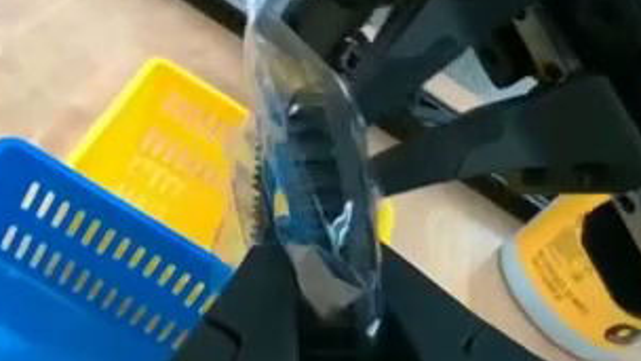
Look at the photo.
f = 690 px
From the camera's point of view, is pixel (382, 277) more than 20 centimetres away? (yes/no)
No.
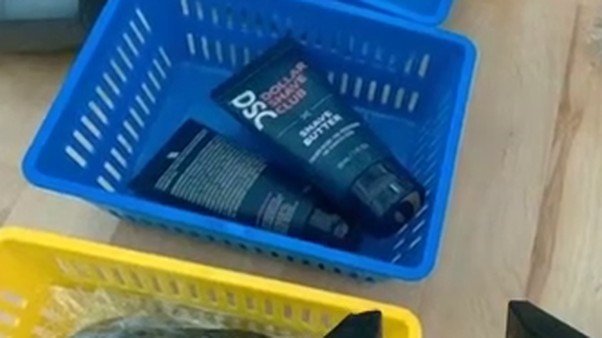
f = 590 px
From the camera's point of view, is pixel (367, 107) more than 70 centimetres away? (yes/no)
No.
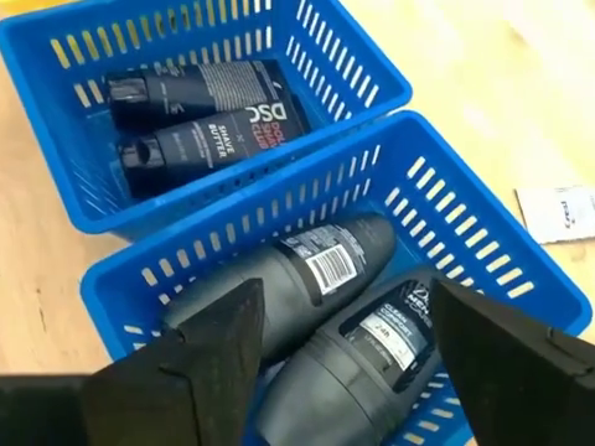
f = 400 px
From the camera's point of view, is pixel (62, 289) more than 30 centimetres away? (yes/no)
No.
